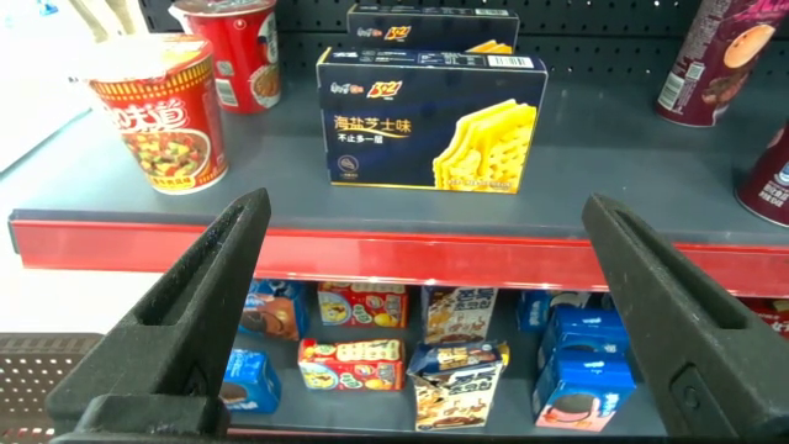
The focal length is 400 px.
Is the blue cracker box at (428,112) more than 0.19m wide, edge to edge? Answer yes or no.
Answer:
No
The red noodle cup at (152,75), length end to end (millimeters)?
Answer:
Estimated 117mm.
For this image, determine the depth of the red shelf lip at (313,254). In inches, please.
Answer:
11.1in or so.
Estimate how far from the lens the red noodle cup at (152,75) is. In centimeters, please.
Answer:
It's 24.6cm away.
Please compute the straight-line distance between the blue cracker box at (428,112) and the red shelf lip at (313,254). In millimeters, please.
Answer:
They're about 126mm apart.
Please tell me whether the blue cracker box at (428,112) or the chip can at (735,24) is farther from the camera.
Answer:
The chip can is more distant.
